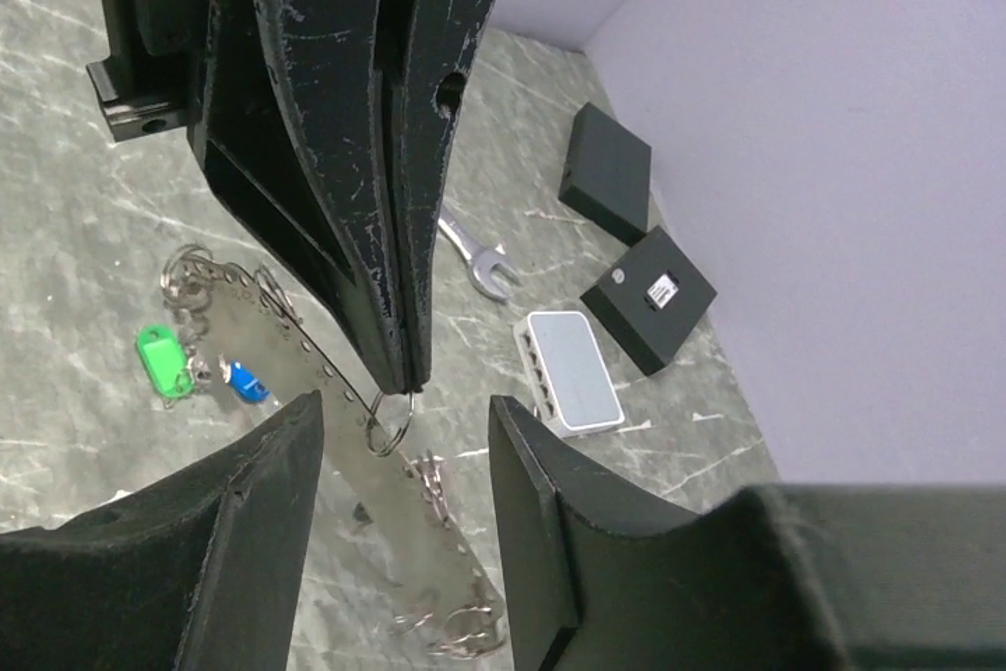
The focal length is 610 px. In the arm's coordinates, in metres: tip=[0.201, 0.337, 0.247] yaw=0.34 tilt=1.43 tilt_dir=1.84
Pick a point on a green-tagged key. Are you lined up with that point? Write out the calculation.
Green-tagged key: pixel (161, 355)
Going straight down, the gripper lands at: (219, 566)
Error right in the picture ≈ -0.056 m
Error up in the picture ≈ 0.113 m
Picture right, in the arm's axes = (cos(yaw), sin(yaw)) = (cos(0.34), sin(0.34)) = (0.943, 0.333)
Picture up, in the arm's axes = (-sin(yaw), cos(yaw)) = (-0.333, 0.943)
Move = error right × picture right + error up × picture up = -0.056 × (0.943, 0.333) + 0.113 × (-0.333, 0.943) = (-0.090, 0.088) m
Goal = tip + move = (0.201, 0.337) + (-0.090, 0.088) = (0.111, 0.425) m
Distance to move = √((-0.090)² + 0.088²) = 0.126 m
Lined up (within 0.02 m)? 0.126 ≥ 0.02, so no
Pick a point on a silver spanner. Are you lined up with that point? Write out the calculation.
Silver spanner: pixel (486, 259)
Going straight down, the gripper lands at: (219, 566)
Error right in the picture ≈ 0.179 m
Error up in the picture ≈ 0.270 m
Picture right, in the arm's axes = (cos(yaw), sin(yaw)) = (cos(0.34), sin(0.34)) = (0.943, 0.333)
Picture up, in the arm's axes = (-sin(yaw), cos(yaw)) = (-0.333, 0.943)
Move = error right × picture right + error up × picture up = 0.179 × (0.943, 0.333) + 0.270 × (-0.333, 0.943) = (0.079, 0.314) m
Goal = tip + move = (0.201, 0.337) + (0.079, 0.314) = (0.280, 0.651) m
Distance to move = √(0.079² + 0.314²) = 0.324 m
Lined up (within 0.02 m)? 0.324 ≥ 0.02, so no
